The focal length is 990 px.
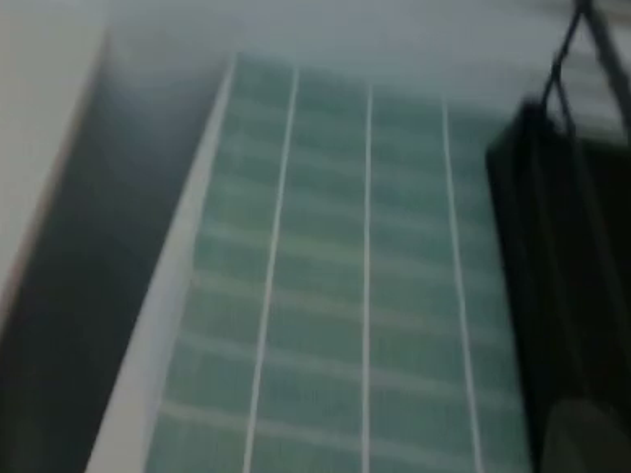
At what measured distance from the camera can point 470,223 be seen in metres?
0.605

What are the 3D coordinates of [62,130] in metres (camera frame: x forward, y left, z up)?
(0.598, 0.155, 0.065)

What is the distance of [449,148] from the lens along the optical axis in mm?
667

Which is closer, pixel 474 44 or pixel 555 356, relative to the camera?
pixel 555 356

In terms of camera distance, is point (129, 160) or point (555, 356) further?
point (129, 160)

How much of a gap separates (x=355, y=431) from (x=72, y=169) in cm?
40.4

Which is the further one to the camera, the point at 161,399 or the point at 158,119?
the point at 158,119

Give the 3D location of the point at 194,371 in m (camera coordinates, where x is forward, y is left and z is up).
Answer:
(0.463, 0.057, -0.064)

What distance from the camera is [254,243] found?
0.548 meters

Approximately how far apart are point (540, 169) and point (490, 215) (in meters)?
0.040

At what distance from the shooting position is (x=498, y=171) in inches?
25.17

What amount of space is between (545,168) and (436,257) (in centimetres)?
10.0

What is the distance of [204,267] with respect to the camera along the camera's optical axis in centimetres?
52.2

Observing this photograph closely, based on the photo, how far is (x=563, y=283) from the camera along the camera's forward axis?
522 millimetres

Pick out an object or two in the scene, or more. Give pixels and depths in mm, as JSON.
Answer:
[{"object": "tiled table", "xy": [326, 356], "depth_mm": 491}]

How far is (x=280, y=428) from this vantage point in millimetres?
449

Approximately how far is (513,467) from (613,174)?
241mm

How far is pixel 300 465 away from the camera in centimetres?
43.6
